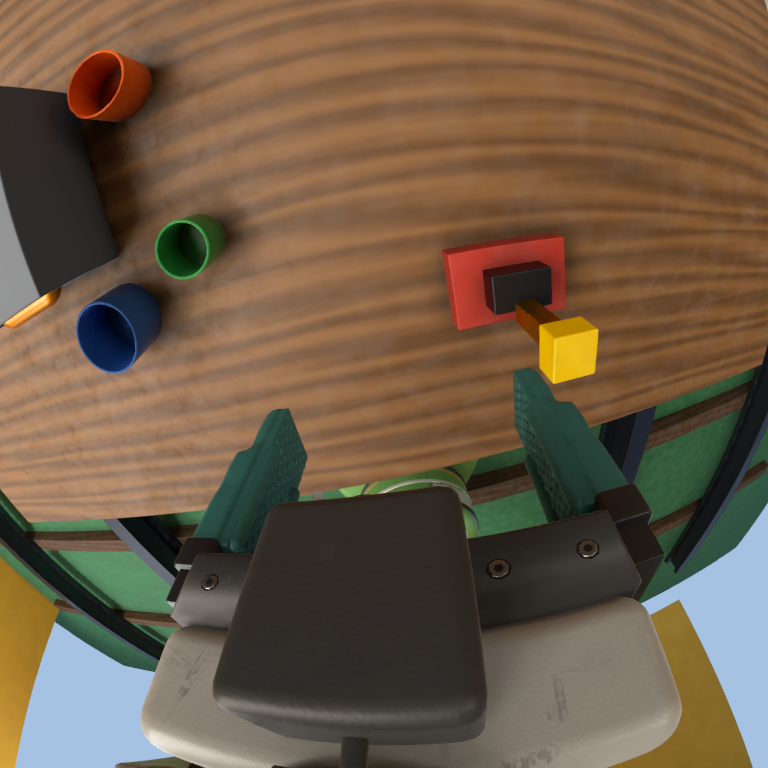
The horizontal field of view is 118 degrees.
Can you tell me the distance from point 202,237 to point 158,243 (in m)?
0.06

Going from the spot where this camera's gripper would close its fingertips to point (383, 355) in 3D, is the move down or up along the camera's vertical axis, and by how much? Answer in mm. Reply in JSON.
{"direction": "up", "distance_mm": 49}

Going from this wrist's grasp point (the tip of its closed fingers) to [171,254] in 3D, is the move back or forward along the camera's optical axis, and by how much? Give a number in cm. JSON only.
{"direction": "forward", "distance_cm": 18.2}

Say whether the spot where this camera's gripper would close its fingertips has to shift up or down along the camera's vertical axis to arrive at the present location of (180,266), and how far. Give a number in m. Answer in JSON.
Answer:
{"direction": "up", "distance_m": 0.141}

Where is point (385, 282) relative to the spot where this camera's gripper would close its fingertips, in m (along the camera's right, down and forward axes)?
(-0.007, -0.129, 0.251)

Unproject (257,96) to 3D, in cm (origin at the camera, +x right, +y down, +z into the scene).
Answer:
(-13.0, -29.5, 28.5)

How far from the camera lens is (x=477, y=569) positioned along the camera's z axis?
0.06 metres

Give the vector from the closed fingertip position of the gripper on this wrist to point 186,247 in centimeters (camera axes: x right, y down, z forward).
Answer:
(-23.1, -16.8, 20.1)

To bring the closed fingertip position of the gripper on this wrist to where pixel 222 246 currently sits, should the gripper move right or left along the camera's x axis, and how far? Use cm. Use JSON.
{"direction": "left", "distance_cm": 18.3}

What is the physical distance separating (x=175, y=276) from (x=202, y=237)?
2.42 inches

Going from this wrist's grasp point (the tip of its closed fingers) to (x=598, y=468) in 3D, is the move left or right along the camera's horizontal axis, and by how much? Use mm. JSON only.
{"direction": "right", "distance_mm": 49}

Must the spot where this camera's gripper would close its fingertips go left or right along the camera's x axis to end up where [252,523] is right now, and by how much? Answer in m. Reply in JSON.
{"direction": "left", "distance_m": 0.048}

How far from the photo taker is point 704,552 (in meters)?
3.07

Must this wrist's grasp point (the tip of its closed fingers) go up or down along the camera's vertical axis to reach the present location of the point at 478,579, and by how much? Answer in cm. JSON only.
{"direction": "down", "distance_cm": 2.1}

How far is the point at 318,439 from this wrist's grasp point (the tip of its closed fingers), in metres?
0.38

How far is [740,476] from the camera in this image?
67.57 inches

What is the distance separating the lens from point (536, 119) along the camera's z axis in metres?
0.32

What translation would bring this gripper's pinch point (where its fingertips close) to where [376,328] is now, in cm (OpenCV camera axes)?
(-1.7, -8.0, 27.9)

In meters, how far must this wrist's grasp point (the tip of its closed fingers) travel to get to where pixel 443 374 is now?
0.33

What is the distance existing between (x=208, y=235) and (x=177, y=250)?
0.07 metres
